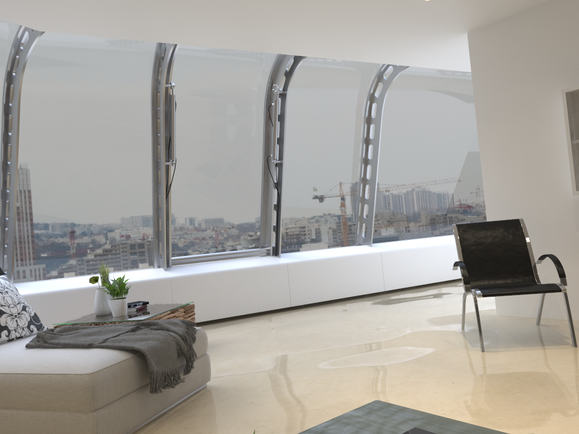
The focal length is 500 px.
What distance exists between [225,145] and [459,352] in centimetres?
387

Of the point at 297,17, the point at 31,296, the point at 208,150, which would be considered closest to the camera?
the point at 297,17

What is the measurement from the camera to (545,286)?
3.75 m

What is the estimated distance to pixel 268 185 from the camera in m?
6.69

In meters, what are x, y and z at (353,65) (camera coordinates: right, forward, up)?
(0.85, 6.68, 2.02)

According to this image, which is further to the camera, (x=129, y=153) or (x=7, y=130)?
(x=129, y=153)

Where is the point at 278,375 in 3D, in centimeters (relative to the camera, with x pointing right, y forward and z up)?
(-8, 360, -114)

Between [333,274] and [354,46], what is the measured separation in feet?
10.0

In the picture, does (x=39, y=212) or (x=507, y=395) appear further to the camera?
(x=39, y=212)

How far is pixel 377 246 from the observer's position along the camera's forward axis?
7508 millimetres

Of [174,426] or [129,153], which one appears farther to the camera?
[129,153]

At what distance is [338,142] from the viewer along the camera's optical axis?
7179 mm

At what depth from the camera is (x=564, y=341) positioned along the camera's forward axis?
12.5ft

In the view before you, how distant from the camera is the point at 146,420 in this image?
9.19 feet

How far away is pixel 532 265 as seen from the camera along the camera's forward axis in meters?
4.33

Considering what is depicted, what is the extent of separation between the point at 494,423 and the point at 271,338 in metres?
2.77

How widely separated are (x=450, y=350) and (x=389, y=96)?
4497 millimetres

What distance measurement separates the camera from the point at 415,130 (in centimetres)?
779

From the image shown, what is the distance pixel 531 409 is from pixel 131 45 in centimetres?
493

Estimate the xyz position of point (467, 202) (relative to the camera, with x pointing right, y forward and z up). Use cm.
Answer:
(307, 866, 25)

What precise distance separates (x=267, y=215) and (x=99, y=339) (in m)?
3.97

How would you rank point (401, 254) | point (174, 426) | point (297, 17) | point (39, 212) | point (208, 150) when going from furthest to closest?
point (401, 254), point (208, 150), point (39, 212), point (297, 17), point (174, 426)

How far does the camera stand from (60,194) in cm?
561
